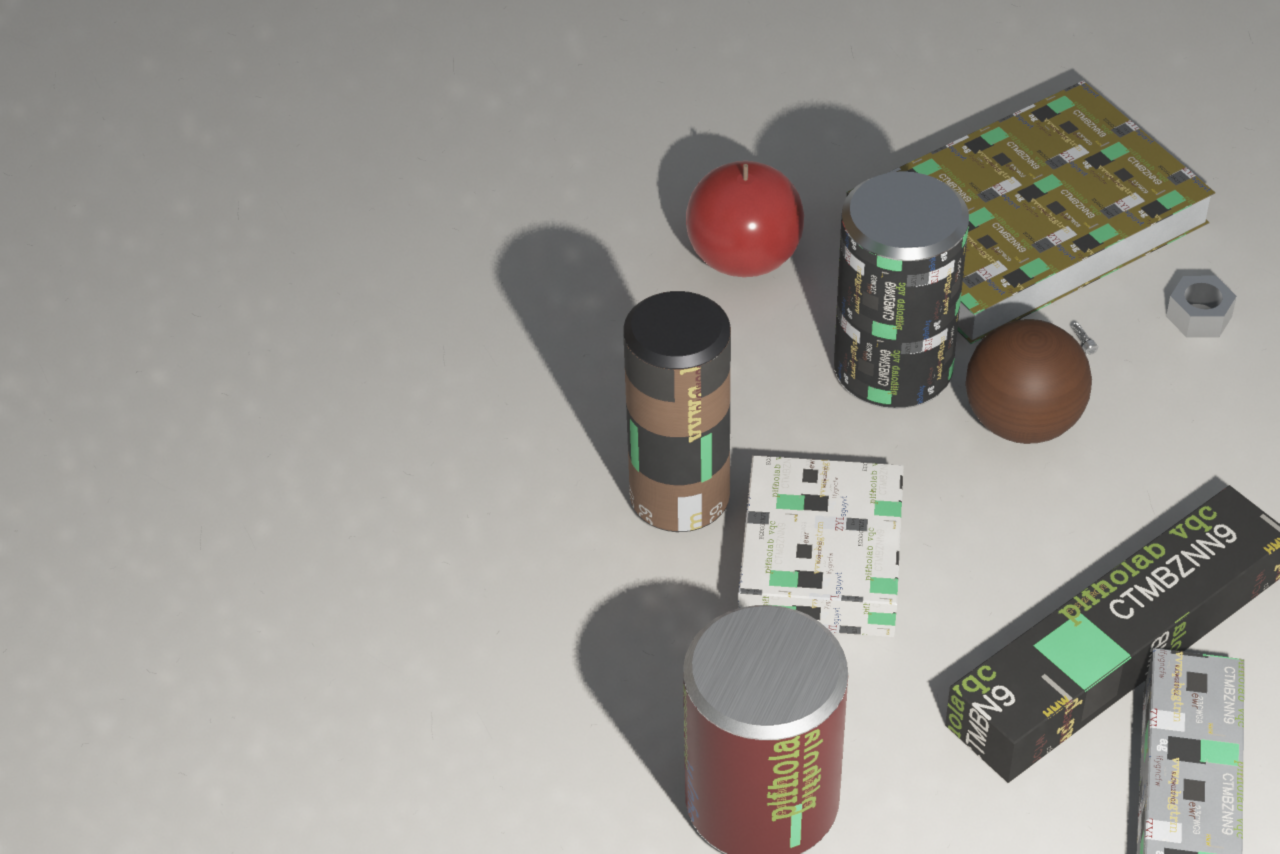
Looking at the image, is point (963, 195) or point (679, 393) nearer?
point (679, 393)

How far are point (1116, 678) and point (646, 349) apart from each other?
0.279m

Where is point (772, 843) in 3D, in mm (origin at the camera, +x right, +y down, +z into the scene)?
(62, 193, 1146)

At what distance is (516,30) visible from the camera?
5.166ft

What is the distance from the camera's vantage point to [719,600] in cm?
126.7

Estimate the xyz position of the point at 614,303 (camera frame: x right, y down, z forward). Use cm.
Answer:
(-1.5, -7.1, 141.1)

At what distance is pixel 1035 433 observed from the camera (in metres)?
1.299

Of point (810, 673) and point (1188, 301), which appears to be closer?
point (810, 673)

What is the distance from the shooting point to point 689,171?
4.865 ft

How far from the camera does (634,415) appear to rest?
1.241m

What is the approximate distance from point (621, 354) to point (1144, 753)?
37.9cm

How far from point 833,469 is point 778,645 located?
0.642ft

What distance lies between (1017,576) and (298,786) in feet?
1.250

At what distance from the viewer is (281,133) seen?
1.514m

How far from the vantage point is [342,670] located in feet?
4.078

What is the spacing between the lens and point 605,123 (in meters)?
1.514

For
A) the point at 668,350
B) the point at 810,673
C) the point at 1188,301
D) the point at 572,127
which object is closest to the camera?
the point at 810,673

